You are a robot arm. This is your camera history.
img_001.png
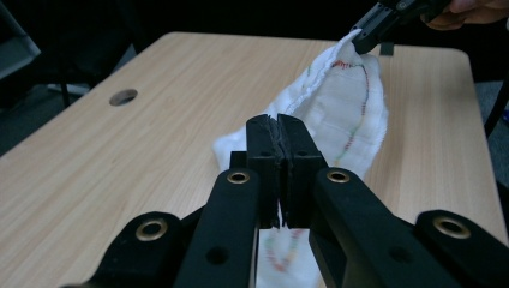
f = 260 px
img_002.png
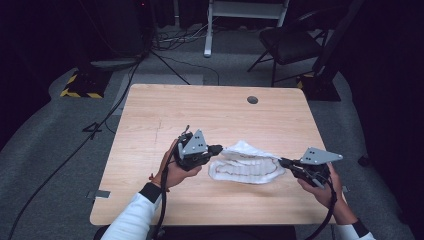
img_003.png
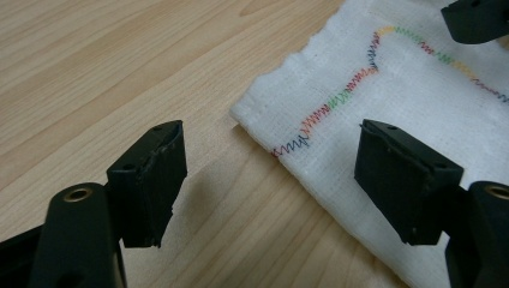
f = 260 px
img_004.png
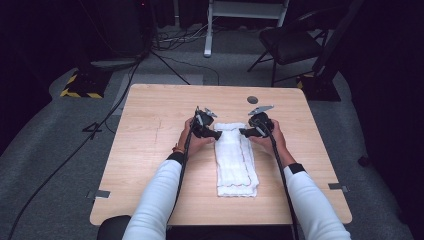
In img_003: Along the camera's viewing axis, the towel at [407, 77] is 126 millimeters out.
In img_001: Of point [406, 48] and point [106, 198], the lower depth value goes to point [106, 198].
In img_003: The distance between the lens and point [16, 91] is 129 millimeters.
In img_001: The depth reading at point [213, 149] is 329 millimeters.
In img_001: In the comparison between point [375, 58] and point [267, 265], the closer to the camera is point [267, 265].
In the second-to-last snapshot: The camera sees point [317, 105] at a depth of 112 millimeters.
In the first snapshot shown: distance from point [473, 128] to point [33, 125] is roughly 2051 millimeters
